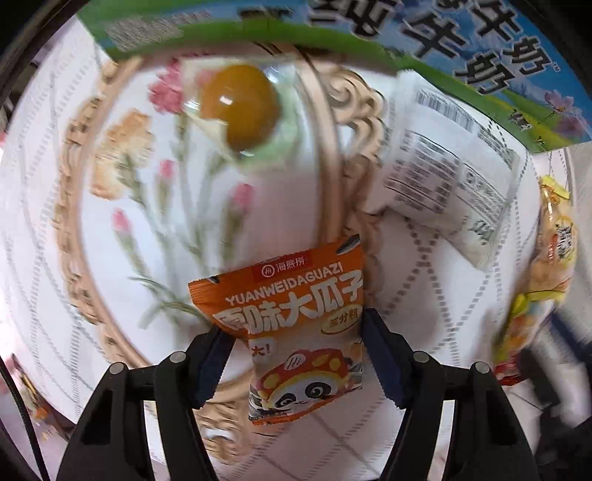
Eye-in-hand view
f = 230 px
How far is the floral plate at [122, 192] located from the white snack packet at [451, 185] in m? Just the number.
0.164
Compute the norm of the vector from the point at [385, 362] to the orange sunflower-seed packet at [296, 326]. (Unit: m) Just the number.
0.039
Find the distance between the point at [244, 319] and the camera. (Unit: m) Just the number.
0.082
